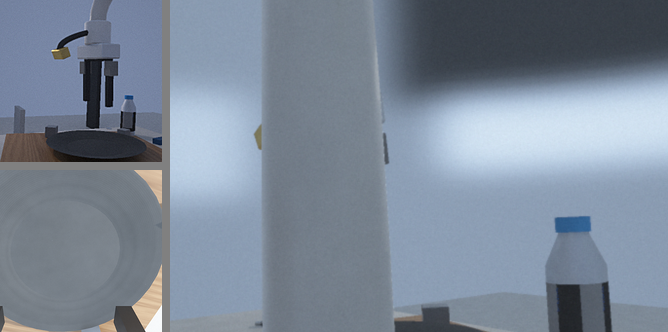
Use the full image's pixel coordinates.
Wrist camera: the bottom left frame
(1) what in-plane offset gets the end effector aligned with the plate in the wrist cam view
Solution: 6 millimetres to the right; 15 millimetres up.
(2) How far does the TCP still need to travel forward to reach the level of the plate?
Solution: 118 millimetres.
